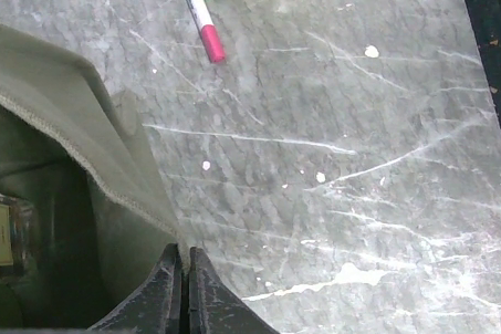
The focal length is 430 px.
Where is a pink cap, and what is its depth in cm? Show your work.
Position in the image: (209, 35)
Edges: (205, 25), (219, 60)
Span in the image = √((219 - 205)² + (60 - 25)²) = 38 px
Physical span ≈ 3.2 cm
Depth = focal length × physical span / span in the image = 430 × 3.2 / 38 = 36.2 cm
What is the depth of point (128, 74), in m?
0.391
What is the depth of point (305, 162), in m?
0.351
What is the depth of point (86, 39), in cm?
40.3
